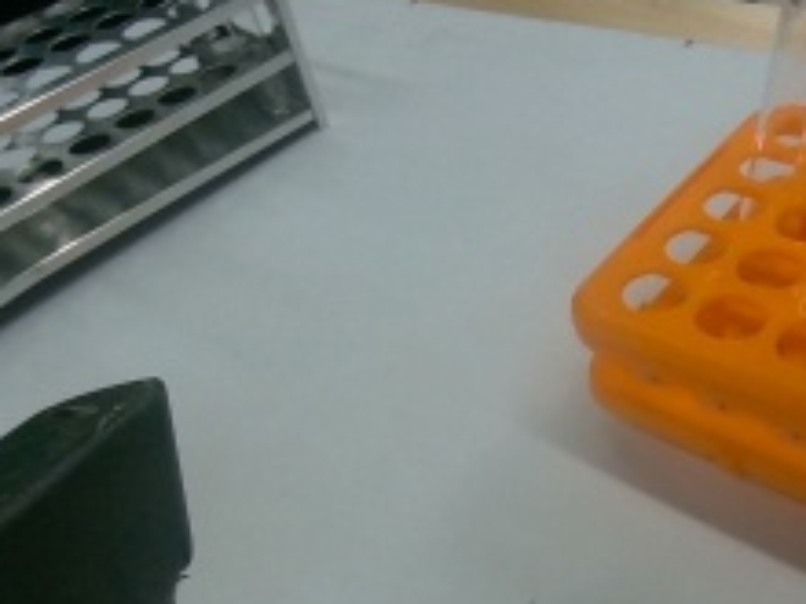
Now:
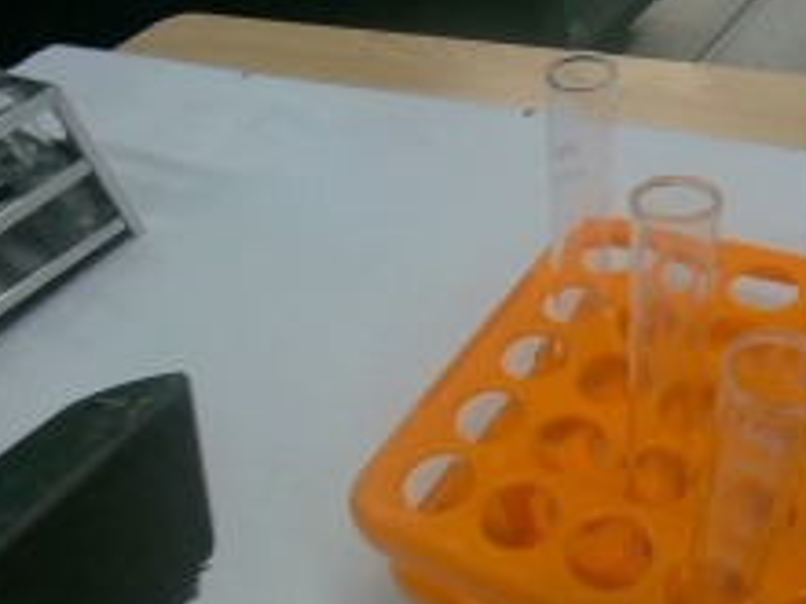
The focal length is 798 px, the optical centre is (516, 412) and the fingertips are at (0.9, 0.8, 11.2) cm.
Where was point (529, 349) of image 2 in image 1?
[729, 200]
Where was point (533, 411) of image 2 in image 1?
[736, 245]
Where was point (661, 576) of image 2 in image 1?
out of view
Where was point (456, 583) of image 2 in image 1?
[667, 371]
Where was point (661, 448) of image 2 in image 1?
out of view
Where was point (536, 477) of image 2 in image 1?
[744, 291]
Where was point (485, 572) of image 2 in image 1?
[698, 356]
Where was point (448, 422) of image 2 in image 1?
[659, 250]
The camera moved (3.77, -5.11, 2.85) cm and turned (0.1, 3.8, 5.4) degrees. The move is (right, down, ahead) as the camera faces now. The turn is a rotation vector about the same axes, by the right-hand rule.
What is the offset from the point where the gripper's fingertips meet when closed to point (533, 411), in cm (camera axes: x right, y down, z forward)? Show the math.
In image 1: (736, 245)
Lens distortion: small
Without the rotation = (736, 245) rotated by (-0.1, -3.8, -5.4) degrees = (664, 232)
Parallax in y = 232 - 411 = -179 px
Pixels from centre = 232 - 412 = -180 px
Depth = (focal length * move down - pixels from centre * move ahead) / parallax = (798 * (-5.11) - (-180) * 2.85) / (-179) = (-4077.78 - (-513)) / (-179) = -3564.78 / (-179) = 19.9 cm
Right of the camera = (x - centre x) * depth / focal length = (533 - 516) * 19.9 / 798 = 0.4 cm
Down from the camera = (y - centre y) * depth / focal length = (411 - 412) * 19.9 / 798 = 0.0 cm
Offset = (right, down, depth) - fingertips = (0.4, 0.0, 19.9) - (0.9, 0.8, 11.2) = (-0.5, -0.8, 8.7) cm
Is that point where the fingertips would close? no
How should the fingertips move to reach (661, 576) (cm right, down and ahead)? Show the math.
In image 1: out of view, so can't triangulate
Estimated depth: about 16.1 cm
Right of the camera = (x - centre x) * depth / focal length = (661 - 516) * 16.1 / 798 = 2.9 cm
Down from the camera = (y - centre y) * depth / focal length = (576 - 412) * 16.1 / 798 = 3.3 cm
Offset = (right, down, depth) - fingertips = (2.9, 3.3, 16.1) - (0.9, 0.8, 11.2) = (2.0, 2.5, 4.9) cm
Is that point where the fingertips would close? no
